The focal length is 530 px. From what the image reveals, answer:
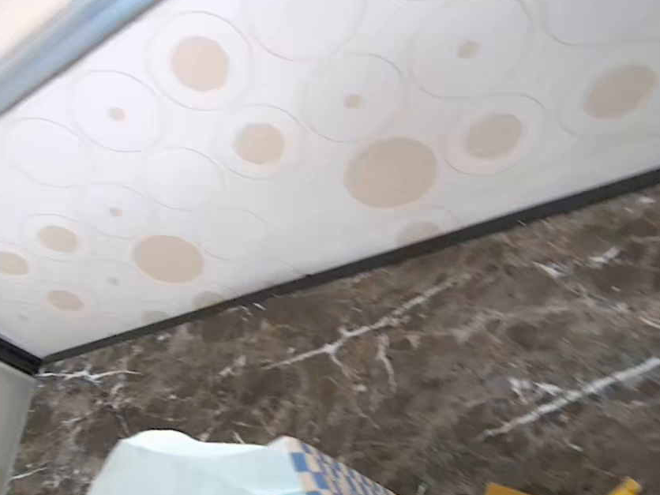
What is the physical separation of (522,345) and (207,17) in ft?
1.413

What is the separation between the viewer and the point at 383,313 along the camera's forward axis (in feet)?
2.192

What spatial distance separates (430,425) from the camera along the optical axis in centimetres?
57.0

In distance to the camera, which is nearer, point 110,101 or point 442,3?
point 442,3

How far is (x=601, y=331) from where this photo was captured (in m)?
0.555

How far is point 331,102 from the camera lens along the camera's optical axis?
56.9 cm

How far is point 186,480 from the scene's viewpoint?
0.433 m

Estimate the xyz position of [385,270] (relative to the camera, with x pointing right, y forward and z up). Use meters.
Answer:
(0.065, 0.701, -0.031)

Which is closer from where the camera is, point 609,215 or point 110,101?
point 110,101

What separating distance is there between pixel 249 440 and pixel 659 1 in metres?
0.573

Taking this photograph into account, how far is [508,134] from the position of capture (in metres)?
0.612

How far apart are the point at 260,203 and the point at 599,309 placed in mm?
383

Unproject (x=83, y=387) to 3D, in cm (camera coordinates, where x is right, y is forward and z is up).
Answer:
(-42.6, 84.2, -22.6)

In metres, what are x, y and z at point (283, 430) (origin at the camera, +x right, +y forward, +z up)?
(-0.060, 0.636, -0.212)

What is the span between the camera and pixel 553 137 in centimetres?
61.7

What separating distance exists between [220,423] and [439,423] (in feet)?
0.939

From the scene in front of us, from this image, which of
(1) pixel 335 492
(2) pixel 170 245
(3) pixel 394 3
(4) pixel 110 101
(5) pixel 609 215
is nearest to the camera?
(1) pixel 335 492

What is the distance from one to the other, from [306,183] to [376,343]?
0.200 meters

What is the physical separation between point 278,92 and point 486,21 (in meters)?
0.195

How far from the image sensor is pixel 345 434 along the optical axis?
0.603 metres

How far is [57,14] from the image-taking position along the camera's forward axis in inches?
18.03

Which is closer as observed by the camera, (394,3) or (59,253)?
(394,3)

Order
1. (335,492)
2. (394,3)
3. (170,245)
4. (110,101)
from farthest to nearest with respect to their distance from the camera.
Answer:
(170,245) → (110,101) → (394,3) → (335,492)
